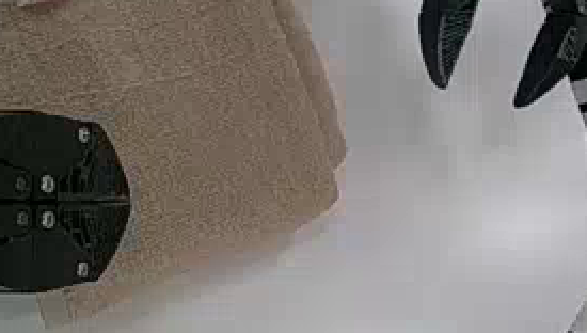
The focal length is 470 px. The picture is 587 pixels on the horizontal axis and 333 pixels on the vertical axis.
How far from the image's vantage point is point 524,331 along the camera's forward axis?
0.47 meters

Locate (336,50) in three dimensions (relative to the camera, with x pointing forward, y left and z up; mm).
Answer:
(385, -34, 94)

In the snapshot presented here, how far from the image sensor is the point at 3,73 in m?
0.23

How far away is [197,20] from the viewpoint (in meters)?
0.29

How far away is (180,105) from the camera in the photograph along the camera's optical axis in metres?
0.28

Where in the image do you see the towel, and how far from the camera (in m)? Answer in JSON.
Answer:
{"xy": [199, 103], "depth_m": 0.281}

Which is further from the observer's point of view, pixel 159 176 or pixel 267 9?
pixel 267 9

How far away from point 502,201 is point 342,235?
23.9 centimetres

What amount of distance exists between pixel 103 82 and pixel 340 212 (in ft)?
0.61

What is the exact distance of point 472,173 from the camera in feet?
1.55

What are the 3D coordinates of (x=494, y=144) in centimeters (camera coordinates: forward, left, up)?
(50.9, -21.7, 2.4)

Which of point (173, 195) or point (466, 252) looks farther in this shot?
point (466, 252)

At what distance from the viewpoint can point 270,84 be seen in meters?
0.31

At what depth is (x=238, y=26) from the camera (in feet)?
1.00

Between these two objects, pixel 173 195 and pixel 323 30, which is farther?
pixel 323 30

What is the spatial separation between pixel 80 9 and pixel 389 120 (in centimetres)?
25.5

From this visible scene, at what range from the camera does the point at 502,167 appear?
509mm

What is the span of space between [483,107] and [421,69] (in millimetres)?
106
